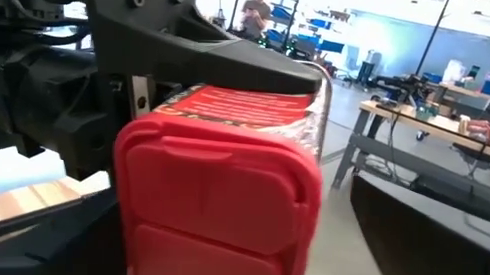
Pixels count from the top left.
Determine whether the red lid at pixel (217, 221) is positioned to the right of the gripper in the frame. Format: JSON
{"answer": false}

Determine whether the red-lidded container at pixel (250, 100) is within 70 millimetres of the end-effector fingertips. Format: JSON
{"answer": true}

